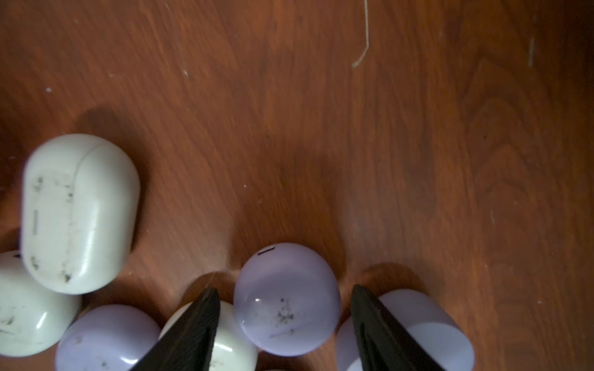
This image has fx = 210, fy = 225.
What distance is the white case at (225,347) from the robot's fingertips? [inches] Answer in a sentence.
I'd put it at 1.3 inches.
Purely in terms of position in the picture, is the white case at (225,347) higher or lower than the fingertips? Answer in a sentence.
The white case at (225,347) is lower in the picture.
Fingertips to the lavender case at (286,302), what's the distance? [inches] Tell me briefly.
About 0.4 inches.
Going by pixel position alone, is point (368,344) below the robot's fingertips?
Yes.
